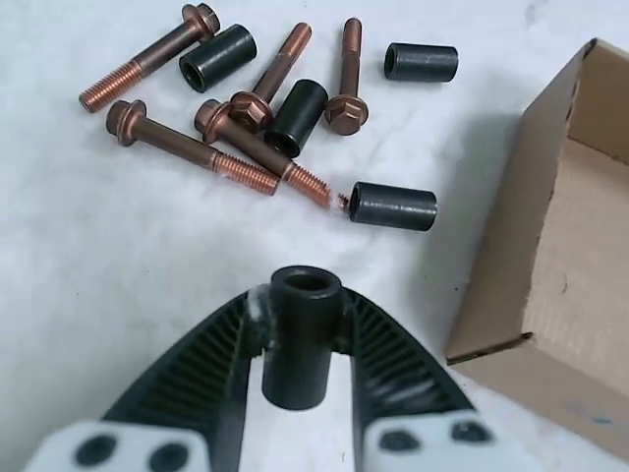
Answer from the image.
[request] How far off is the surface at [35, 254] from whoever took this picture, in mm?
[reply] About 170 millimetres.
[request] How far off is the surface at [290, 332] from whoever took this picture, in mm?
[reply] About 116 millimetres.
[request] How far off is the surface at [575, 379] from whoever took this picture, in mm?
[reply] About 141 millimetres.
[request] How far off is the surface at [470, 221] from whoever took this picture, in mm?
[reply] About 214 millimetres.
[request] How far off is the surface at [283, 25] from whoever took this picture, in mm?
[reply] About 253 millimetres.
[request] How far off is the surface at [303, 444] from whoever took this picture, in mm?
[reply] About 159 millimetres.
